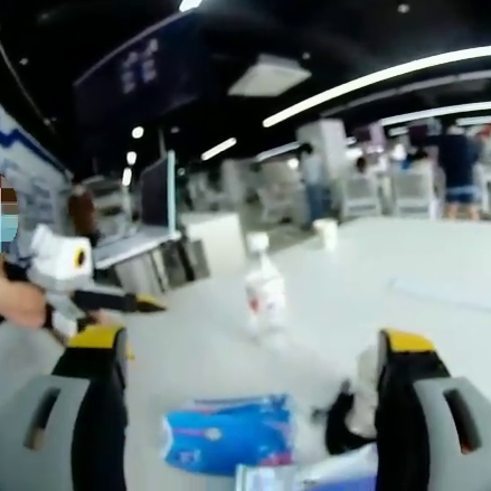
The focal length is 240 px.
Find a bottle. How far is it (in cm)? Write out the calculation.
Pixel: (265, 281)
Edges: (246, 286), (284, 283)
Size in pixels = sqrt((284 - 246)^2 + (286 - 283)^2) = 38 px
Real size: about 5.5 cm
Depth = focal length * real size / size in pixels = 240 * 5.5 / 38 = 34.7 cm
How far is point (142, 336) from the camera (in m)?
0.416
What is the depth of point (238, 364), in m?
0.312
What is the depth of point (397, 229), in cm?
77.5
